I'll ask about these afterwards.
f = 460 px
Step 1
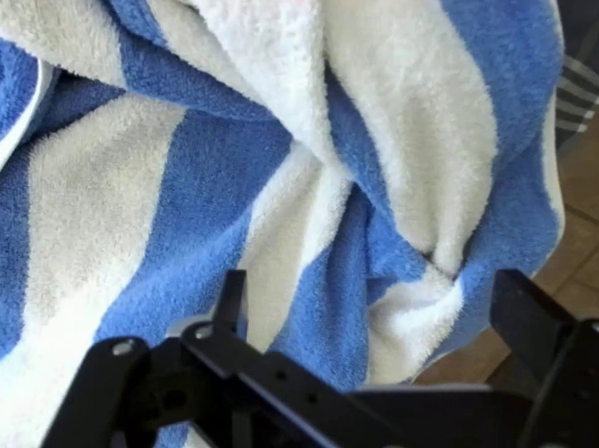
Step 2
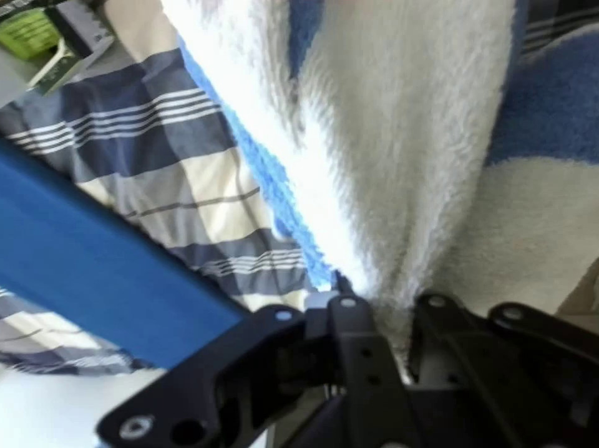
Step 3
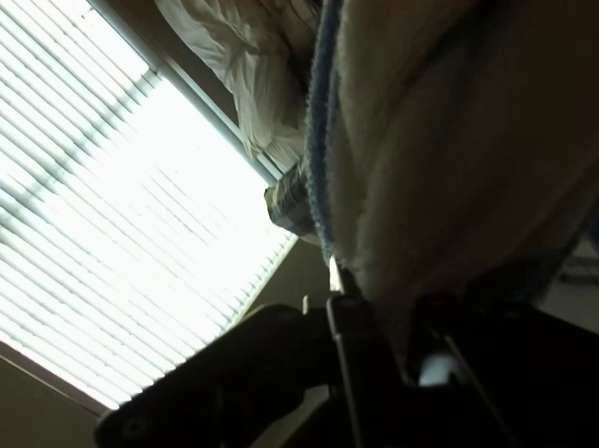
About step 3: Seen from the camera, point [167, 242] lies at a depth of 159.7 centimeters.
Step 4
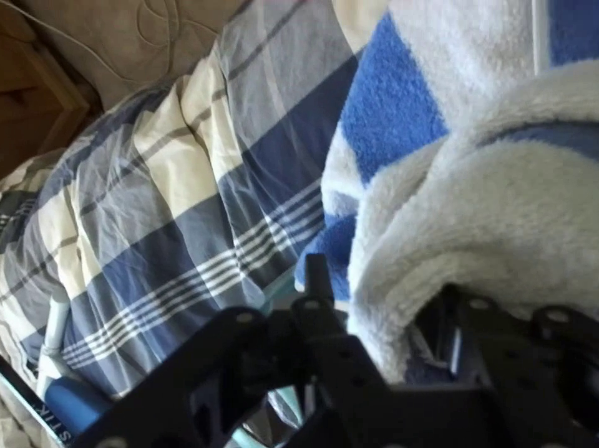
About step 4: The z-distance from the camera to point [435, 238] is 12.6 centimeters.
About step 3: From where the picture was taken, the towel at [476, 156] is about 12.0 centimeters away.
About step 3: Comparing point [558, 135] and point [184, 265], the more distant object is point [184, 265].
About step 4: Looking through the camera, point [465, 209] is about 12.3 centimeters away.
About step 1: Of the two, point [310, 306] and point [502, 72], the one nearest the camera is point [502, 72].
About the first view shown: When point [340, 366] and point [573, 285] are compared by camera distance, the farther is point [573, 285].
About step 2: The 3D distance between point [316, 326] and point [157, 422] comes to 5.3 centimeters.
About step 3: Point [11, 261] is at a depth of 133.5 centimeters.
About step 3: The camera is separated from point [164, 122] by 153.1 centimeters.
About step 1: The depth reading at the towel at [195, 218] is 25.8 centimeters.
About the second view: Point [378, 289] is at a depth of 13.7 centimeters.
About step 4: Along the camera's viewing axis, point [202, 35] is 114.6 centimeters out.
